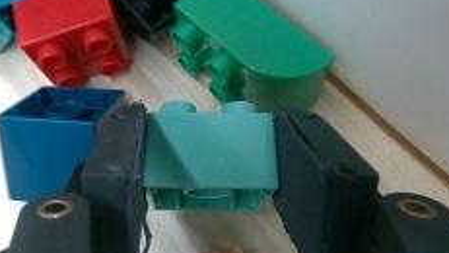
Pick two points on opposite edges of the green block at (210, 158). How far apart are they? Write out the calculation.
Physical size ≈ 2.3 cm
Edge pixels: (210, 113), (210, 209)
Apparent size = 209 − 113 = 96 px
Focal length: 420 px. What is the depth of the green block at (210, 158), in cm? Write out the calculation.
Distance = focal length × physical size ÷ apparent size = 420 × 2.3 ÷ 96 = 10.1 cm
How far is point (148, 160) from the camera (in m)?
0.095
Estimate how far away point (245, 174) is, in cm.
9.4
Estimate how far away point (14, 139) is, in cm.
12.4
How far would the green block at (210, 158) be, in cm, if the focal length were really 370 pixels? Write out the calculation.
Distance = focal length × physical size ÷ apparent size = 370 × 2.3 ÷ 96 = 8.9 cm
